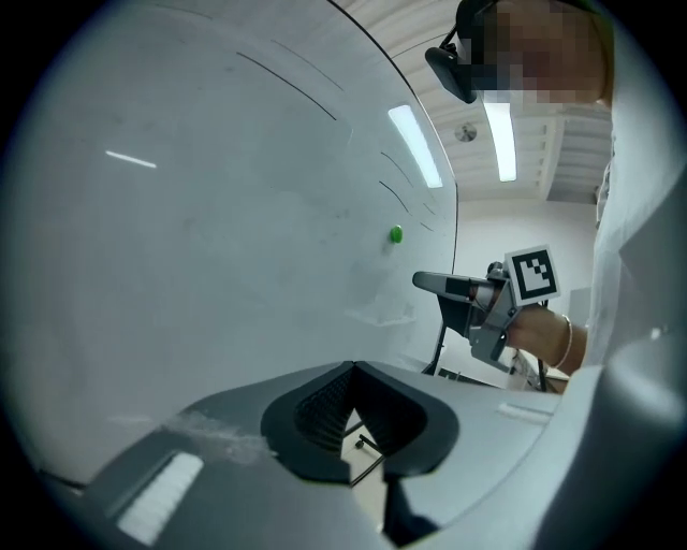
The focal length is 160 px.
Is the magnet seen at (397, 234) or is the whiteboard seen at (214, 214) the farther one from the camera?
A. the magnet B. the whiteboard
A
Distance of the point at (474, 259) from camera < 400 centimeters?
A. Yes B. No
A
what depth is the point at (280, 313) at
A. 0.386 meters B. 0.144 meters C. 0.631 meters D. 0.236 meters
B
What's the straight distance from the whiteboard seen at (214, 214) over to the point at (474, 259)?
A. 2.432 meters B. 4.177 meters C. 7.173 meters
A
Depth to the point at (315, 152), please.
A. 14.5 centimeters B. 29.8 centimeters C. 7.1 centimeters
A
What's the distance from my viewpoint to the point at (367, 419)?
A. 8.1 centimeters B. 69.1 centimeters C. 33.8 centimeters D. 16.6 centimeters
A
